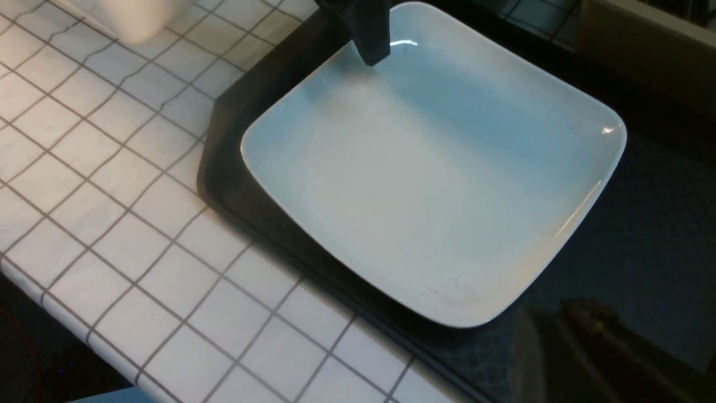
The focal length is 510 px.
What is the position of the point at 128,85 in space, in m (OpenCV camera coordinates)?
(-0.215, -0.113, 0.458)

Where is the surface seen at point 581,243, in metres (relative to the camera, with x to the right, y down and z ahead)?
(0.165, 0.025, 0.393)

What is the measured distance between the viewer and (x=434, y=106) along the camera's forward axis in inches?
17.75

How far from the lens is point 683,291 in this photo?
1.234 feet

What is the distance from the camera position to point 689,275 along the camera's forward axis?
383 millimetres

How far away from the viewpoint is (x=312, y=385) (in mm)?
340

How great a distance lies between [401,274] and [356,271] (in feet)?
0.116

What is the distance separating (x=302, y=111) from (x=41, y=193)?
218 millimetres

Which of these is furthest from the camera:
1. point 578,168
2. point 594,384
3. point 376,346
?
point 578,168

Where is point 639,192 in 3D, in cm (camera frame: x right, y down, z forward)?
(22.1, -1.5, 41.5)

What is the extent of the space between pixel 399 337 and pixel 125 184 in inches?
9.83

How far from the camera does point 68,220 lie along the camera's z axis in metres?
0.394

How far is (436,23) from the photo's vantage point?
0.481 metres

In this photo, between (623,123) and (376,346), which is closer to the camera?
(376,346)

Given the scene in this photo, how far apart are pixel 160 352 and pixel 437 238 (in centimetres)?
21.4

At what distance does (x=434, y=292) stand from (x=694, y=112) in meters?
0.290

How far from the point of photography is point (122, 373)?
0.348 metres

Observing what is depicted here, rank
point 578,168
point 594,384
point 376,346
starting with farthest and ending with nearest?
point 578,168 > point 376,346 > point 594,384

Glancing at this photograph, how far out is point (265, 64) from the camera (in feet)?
1.392

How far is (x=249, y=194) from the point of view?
0.401 metres

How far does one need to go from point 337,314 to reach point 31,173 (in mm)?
277

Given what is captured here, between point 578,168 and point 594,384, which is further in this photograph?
point 578,168

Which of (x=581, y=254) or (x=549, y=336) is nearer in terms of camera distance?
(x=549, y=336)
